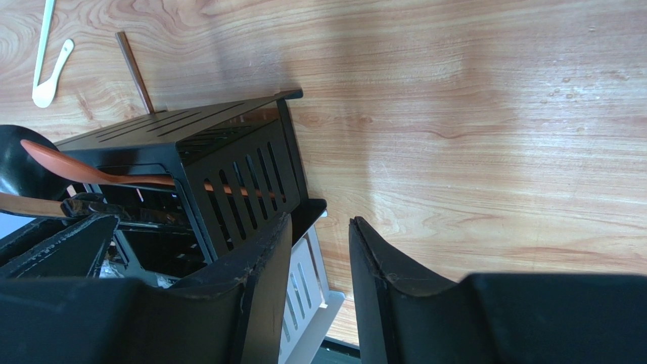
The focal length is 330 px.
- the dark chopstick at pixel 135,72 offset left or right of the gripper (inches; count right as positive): -7.5
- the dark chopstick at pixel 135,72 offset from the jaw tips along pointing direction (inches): 8.6
